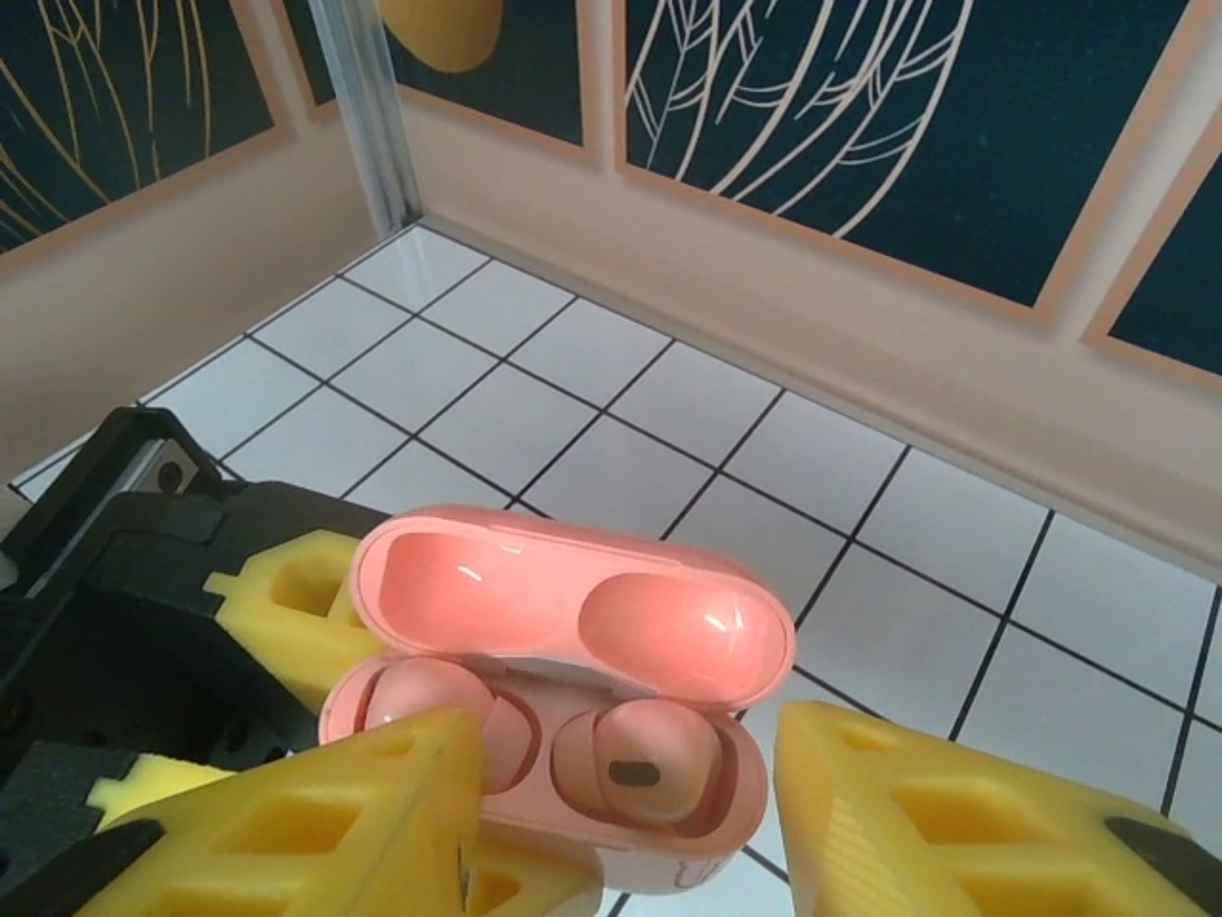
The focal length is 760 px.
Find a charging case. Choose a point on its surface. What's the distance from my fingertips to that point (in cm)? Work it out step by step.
Where the fingertips would meet: at (627, 744), depth ≈ 9.3 cm
Charging case: at (573, 612), depth ≈ 10.2 cm
Ahead = object depth - fingertip depth = 10.2 - 9.3 = 0.9 cm
Right of the fingertips ≈ -0.7 cm
Down from the fingertips ≈ -1.5 cm
Total distance = √(ahead² + right² + down²) = √(0.9² + (-0.7)² + (-1.5)²) = 1.9 cm
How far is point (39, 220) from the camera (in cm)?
53.5
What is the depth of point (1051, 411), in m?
0.493
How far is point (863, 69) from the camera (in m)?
0.430
